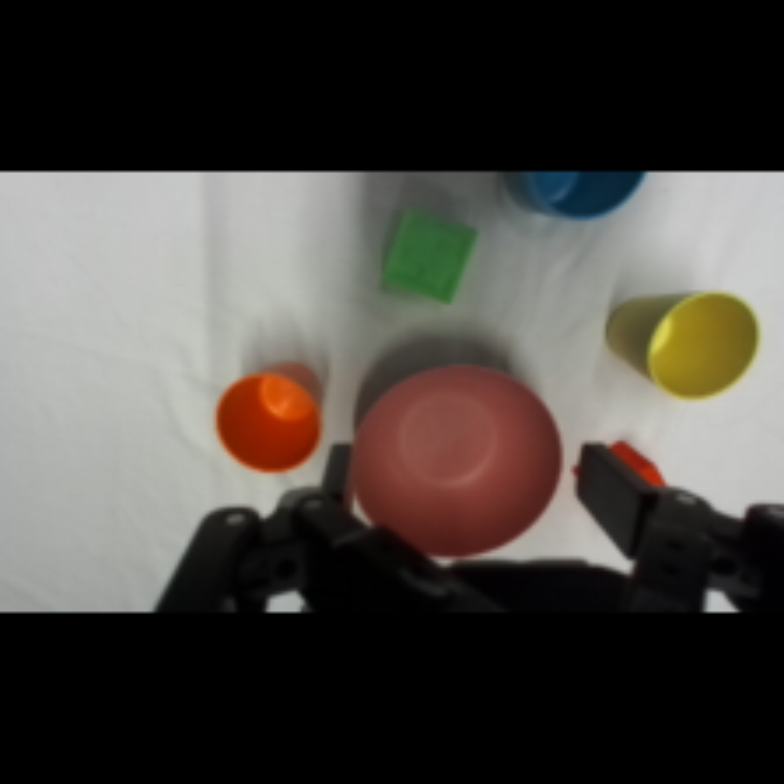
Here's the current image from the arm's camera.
Operator: If the green block seen at [428, 257] stays put, which way does the blue cup seen at [561, 194] go to reach it, right or left?
Robot: left
Operator: Seen from the wrist camera, is moving the green block seen at [428, 257] toward the yellow cup seen at [691, 348] a move to the right or to the left?
Robot: right
Operator: To put the blue cup seen at [561, 194] at the pink bowl seen at [456, 460], which way in the frame must it move? Answer with up or down.
Robot: down
Operator: To bring the yellow cup seen at [691, 348] to the pink bowl seen at [456, 460], is the motion to the right or to the left in the image?
Robot: left
Operator: is the green block seen at [428, 257] more than 3.9 centimetres across
Write 1 for yes and 0 for no.
Robot: 1
